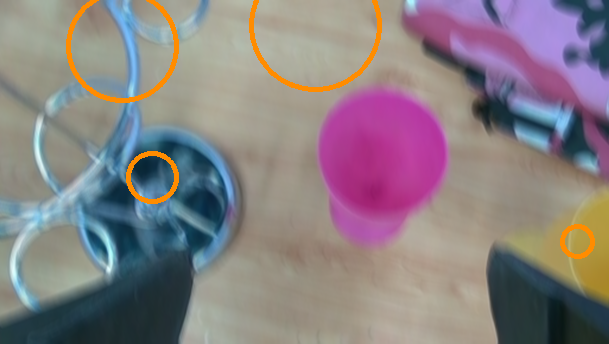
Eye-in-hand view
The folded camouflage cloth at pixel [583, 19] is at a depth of 43 centimetres.
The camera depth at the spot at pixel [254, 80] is 52 centimetres.
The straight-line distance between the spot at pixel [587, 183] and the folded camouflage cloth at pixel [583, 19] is 15 centimetres.
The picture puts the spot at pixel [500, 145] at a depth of 48 centimetres.
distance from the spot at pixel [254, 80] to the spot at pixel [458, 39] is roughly 20 centimetres
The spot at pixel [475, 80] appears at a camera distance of 48 centimetres.
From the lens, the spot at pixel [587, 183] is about 47 centimetres away.
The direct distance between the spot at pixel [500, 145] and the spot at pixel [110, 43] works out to 40 centimetres.
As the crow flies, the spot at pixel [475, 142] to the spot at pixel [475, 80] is 6 centimetres.
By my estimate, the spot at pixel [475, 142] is 48 centimetres from the camera.
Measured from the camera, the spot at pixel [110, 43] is 54 centimetres away.
